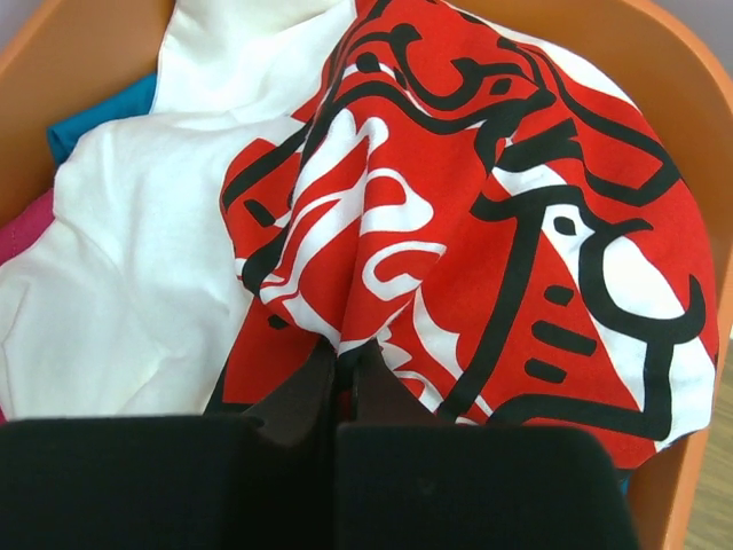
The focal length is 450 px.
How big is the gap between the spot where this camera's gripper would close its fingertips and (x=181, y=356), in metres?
0.059

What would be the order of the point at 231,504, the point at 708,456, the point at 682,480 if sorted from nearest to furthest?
the point at 231,504 < the point at 682,480 < the point at 708,456

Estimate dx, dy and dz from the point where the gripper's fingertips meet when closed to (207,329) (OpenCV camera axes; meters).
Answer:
(-0.050, -0.002, 0.006)

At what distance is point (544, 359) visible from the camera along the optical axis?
4.95 inches

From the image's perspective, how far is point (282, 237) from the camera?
0.453ft

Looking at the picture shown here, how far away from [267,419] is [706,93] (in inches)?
8.69

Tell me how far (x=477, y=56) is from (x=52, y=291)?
0.165m

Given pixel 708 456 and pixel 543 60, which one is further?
pixel 708 456

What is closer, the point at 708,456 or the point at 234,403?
the point at 234,403

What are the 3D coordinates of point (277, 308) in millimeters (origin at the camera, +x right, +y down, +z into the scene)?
(-25, 8, 124)

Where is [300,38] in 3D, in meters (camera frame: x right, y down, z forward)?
(-0.031, -0.107, 0.197)

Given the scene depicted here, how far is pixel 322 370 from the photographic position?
10.3 centimetres

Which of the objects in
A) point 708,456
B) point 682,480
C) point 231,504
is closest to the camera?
point 231,504

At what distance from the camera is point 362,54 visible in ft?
0.439

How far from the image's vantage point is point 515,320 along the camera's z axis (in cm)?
12.7

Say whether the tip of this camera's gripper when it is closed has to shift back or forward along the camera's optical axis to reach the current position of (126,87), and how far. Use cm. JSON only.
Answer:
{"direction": "forward", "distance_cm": 4.8}

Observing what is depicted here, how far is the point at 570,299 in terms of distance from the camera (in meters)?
0.128

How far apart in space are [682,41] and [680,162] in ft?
0.164

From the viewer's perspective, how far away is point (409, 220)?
0.376ft

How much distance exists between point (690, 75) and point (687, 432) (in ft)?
0.499

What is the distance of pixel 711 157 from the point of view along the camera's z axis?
190mm

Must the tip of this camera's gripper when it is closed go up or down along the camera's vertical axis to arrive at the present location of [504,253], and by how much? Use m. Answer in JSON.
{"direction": "up", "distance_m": 0.026}

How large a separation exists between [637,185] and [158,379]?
174 mm

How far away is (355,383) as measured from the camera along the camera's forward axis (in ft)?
0.315

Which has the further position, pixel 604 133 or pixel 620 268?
pixel 604 133

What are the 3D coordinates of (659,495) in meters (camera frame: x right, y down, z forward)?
(0.101, 0.075, 0.155)

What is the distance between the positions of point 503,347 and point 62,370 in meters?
0.144
